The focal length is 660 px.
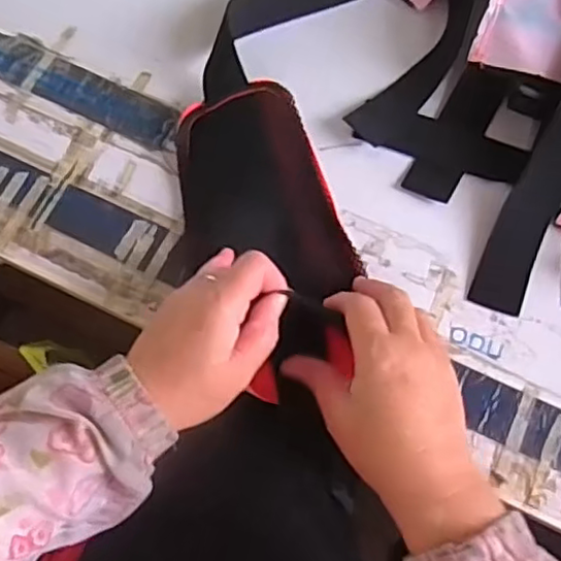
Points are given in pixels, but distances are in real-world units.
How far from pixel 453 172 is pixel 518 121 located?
7.5 cm

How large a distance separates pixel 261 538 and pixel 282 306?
184mm

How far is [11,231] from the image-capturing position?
1.678 ft

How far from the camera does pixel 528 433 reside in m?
0.446

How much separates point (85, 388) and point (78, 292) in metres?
0.148

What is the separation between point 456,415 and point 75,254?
0.972ft

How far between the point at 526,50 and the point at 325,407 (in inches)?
12.10

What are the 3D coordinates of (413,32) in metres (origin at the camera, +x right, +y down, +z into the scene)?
(0.112, -0.210, 0.557)

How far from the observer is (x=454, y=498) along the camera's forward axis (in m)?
0.347

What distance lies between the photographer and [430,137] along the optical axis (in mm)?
518

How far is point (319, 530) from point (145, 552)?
0.123 meters

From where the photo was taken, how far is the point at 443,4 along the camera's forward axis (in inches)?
22.05

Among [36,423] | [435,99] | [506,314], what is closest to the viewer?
[36,423]

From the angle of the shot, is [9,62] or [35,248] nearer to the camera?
[35,248]

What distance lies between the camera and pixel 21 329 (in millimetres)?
1219

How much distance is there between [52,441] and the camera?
348 mm

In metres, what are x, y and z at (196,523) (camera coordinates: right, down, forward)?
(-0.060, 0.173, 0.479)

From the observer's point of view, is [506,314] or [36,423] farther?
[506,314]

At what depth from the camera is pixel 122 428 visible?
0.357 meters

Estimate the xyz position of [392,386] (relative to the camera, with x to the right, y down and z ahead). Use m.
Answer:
(0.062, 0.058, 0.368)

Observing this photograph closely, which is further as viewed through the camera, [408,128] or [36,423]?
[408,128]

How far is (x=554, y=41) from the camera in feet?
1.605

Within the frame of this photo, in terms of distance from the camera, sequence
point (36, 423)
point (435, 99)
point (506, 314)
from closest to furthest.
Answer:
point (36, 423), point (506, 314), point (435, 99)
